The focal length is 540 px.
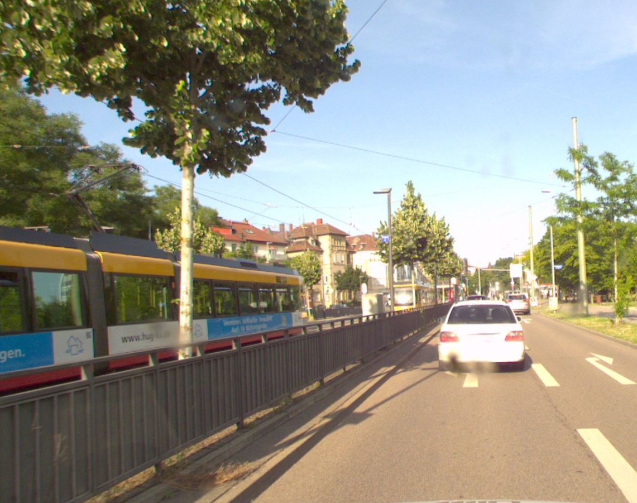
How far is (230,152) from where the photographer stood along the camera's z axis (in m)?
7.03

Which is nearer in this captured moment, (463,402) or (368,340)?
(463,402)

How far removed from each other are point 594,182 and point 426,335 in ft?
28.5

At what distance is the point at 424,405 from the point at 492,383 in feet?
7.10

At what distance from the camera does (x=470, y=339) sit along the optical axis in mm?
9788

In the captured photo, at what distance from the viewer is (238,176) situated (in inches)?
312

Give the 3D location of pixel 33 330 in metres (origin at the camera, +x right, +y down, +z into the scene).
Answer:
(-5.17, 1.58, 12.27)

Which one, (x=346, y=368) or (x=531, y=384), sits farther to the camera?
(x=346, y=368)

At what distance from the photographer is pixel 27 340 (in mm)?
12169

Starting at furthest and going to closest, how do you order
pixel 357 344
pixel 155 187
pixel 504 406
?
pixel 155 187 > pixel 357 344 > pixel 504 406

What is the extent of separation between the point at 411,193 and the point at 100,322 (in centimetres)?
1543

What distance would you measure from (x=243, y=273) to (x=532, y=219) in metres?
44.6

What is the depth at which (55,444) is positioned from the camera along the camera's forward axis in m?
3.59

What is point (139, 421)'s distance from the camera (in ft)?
14.4

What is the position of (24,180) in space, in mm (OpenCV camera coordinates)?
(-14508, -3480, 34180)

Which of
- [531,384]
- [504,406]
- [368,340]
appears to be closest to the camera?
[504,406]

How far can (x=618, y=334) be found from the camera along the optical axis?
15464mm

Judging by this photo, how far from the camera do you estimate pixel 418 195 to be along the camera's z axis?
25.6 m

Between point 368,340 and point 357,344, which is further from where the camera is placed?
point 368,340

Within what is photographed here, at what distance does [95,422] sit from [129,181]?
1158 inches

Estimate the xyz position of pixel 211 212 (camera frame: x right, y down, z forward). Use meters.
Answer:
(-7.22, -2.77, 44.50)

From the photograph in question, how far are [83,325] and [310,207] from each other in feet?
65.3

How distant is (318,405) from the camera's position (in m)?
7.58
